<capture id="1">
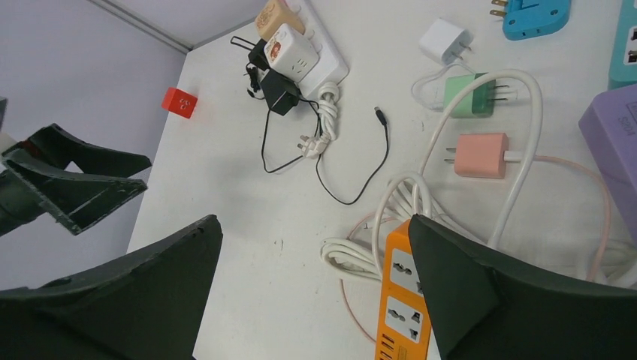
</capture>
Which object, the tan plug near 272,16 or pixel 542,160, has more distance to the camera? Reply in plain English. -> It would be the tan plug near 272,16.
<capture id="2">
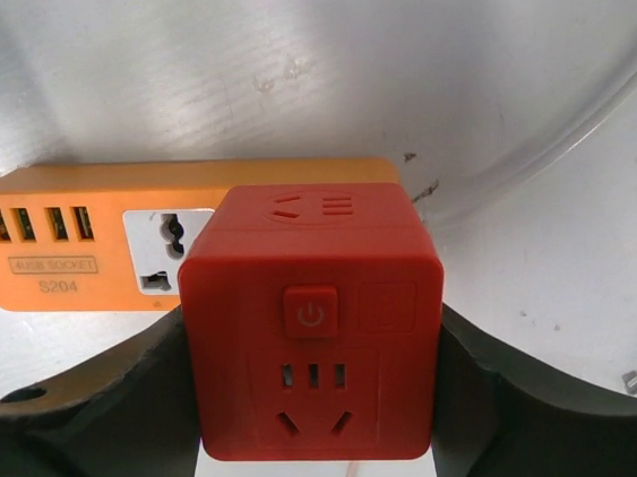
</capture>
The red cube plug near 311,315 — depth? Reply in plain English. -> I'd say 10.0 centimeters.
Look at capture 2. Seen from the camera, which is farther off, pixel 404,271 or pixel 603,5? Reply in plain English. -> The farther one is pixel 603,5.
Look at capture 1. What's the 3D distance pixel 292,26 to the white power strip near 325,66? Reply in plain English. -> Around 10.5 centimeters.
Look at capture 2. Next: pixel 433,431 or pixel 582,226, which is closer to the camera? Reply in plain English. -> pixel 433,431
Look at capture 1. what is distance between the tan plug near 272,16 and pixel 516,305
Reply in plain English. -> About 54.7 centimeters, straight-line.
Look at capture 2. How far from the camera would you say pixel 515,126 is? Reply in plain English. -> It's roughly 17.9 centimeters from the lens.
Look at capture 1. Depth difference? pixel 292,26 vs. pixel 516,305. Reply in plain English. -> By about 46.3 centimeters.
